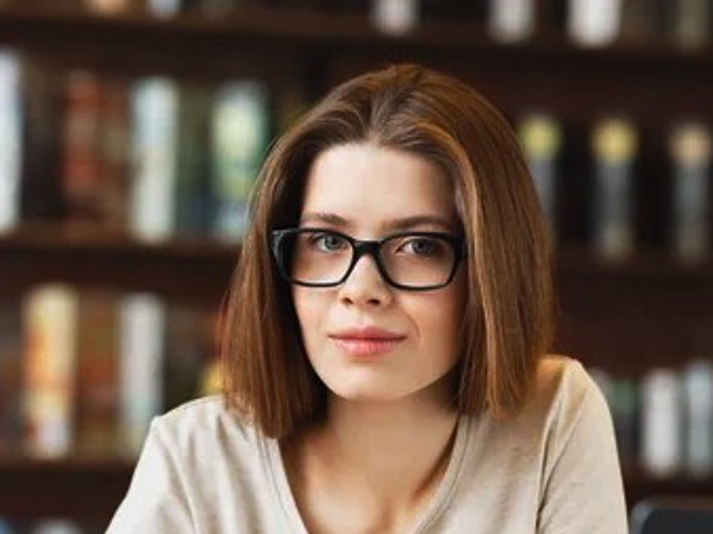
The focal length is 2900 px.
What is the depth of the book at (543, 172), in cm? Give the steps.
Edge pixels: (519, 123), (554, 233)
Physical size ~ 17.3 cm
Apparent size = sqrt((554 - 519)**2 + (233 - 123)**2) = 115 px
Depth = focal length * physical size / apparent size = 2900 * 17.3 / 115 = 436.3 cm
